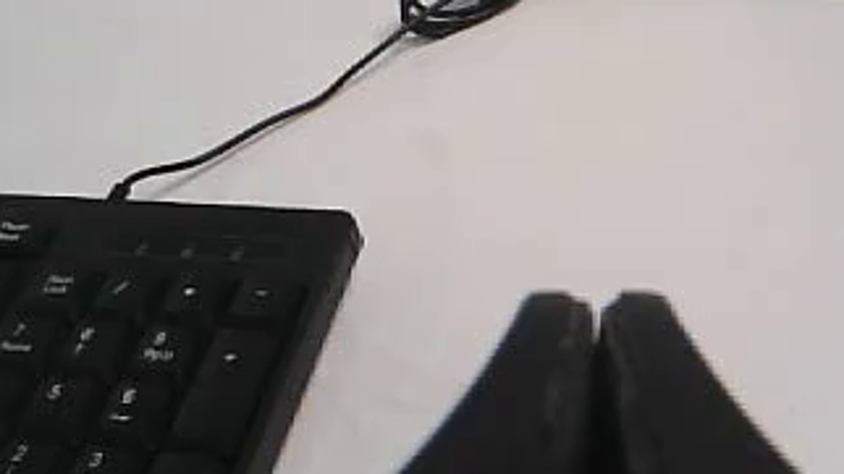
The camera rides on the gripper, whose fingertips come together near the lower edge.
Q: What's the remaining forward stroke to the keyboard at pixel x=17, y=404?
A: approximately 17 centimeters
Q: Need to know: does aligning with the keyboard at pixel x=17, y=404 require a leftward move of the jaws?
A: yes
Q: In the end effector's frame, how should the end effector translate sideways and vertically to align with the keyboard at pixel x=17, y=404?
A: 14 centimeters to the left, 11 centimeters down
